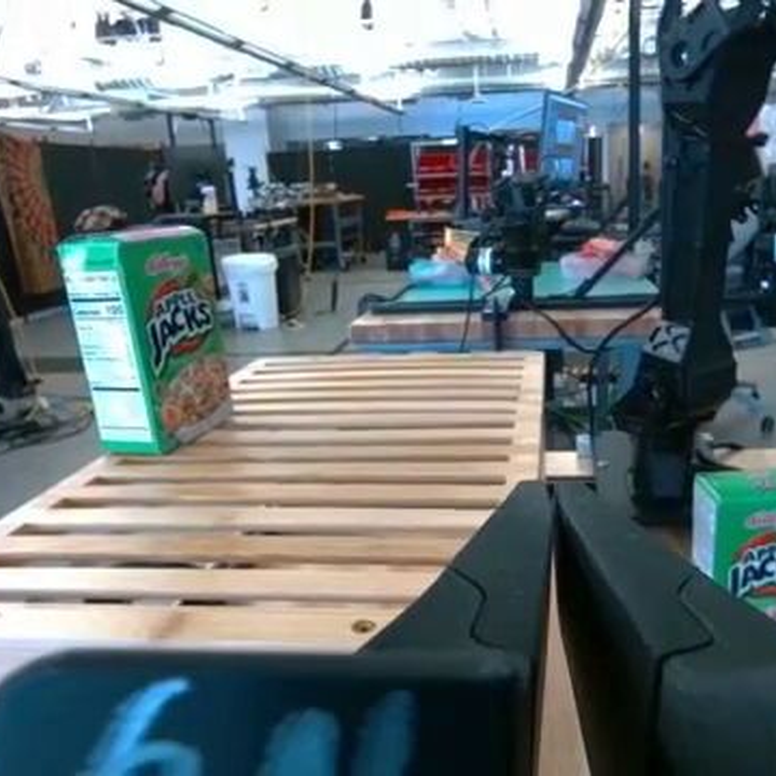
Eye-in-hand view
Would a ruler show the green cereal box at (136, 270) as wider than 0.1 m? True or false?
False
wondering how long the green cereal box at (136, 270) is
Around 0.122 m, longest side.
